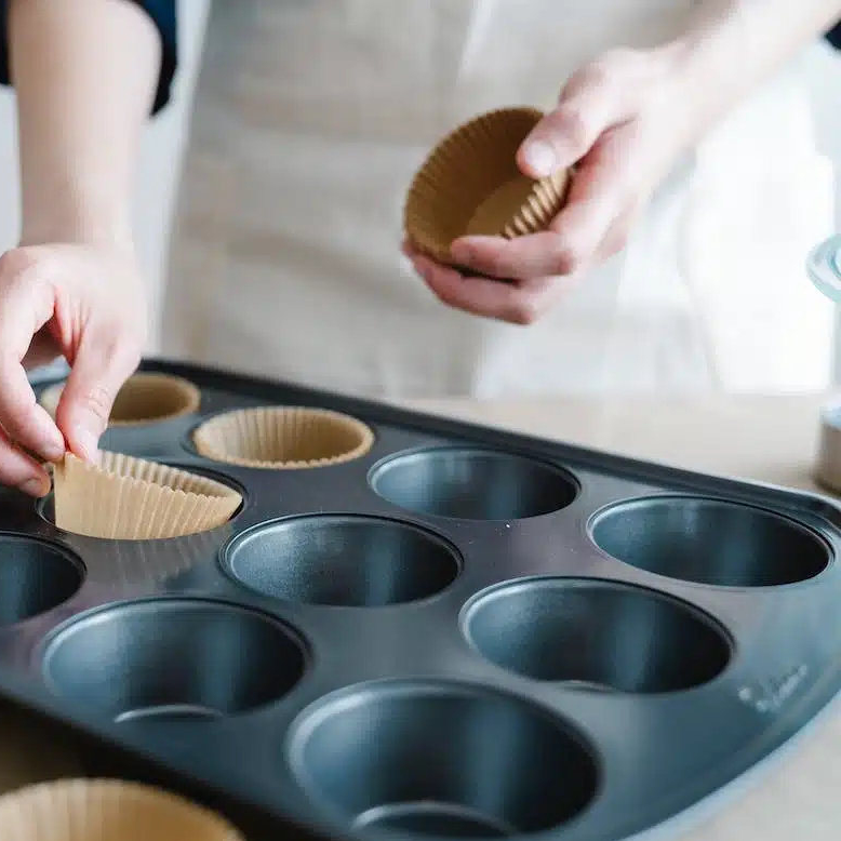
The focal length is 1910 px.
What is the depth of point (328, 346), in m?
0.77
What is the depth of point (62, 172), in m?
0.63
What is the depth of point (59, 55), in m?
0.65
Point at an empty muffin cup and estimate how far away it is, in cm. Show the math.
Pixel: (443, 761)
Edge pixels: (292, 743), (596, 779)
Size in the image = √((596 − 292)² + (779 − 743)²) = 306 px
Physical size ≈ 7.4 cm
Depth = focal length × physical size / size in the image = 1910 × 7.4 / 306 = 46.2 cm
